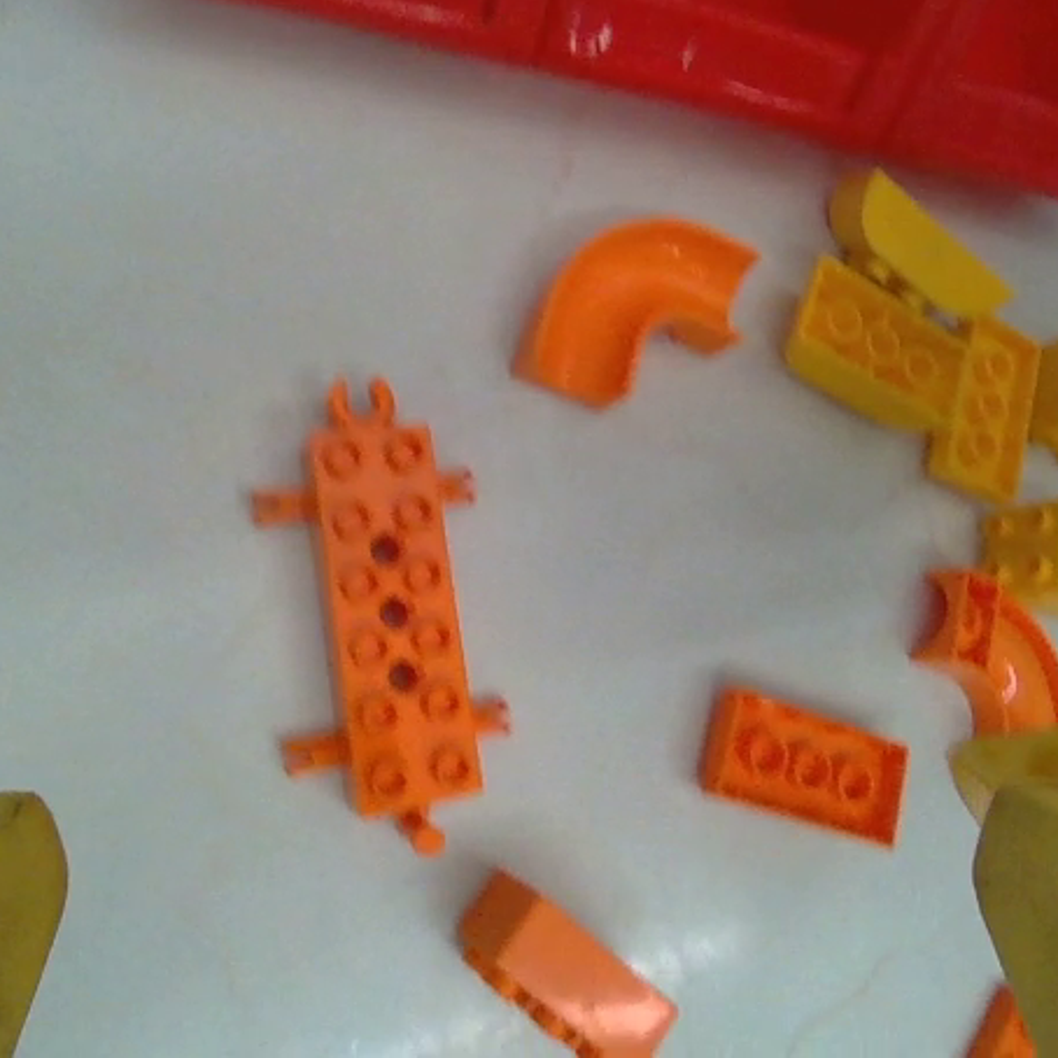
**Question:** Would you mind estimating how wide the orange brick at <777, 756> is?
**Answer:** That'd be about 3.0 centimeters.

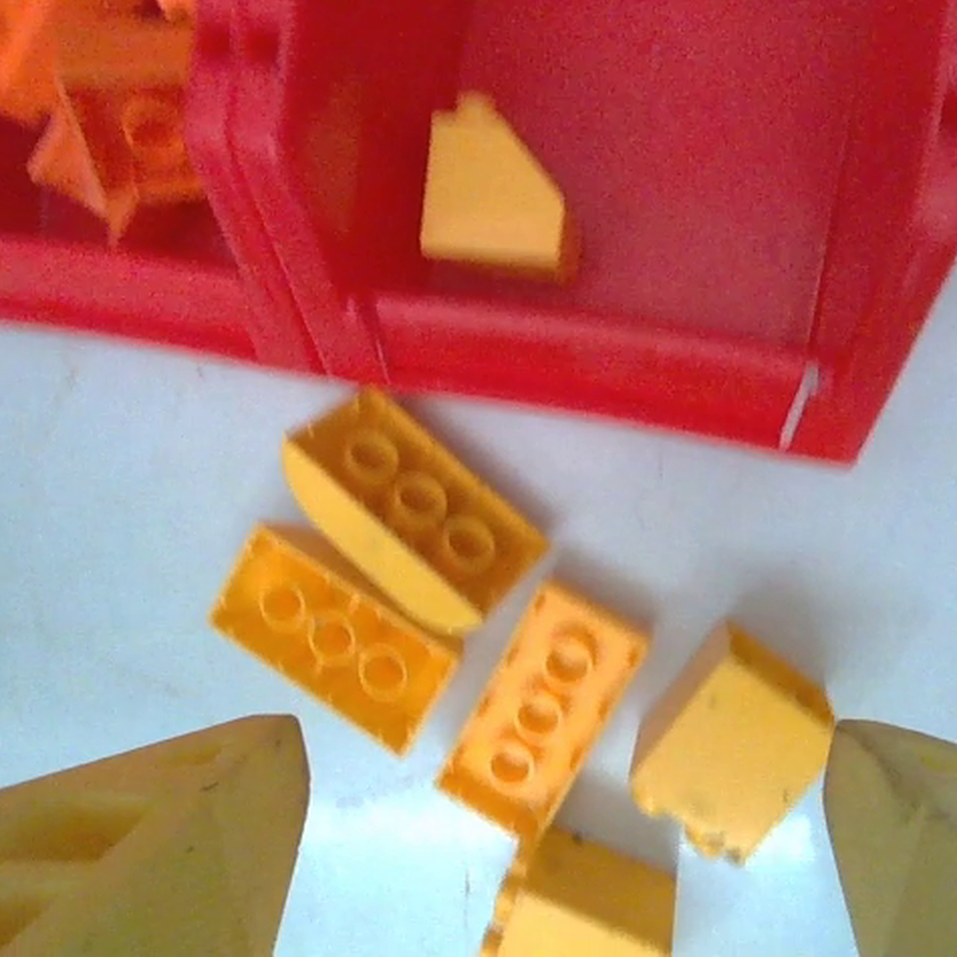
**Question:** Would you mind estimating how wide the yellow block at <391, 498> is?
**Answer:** That'd be about 3.6 centimeters.

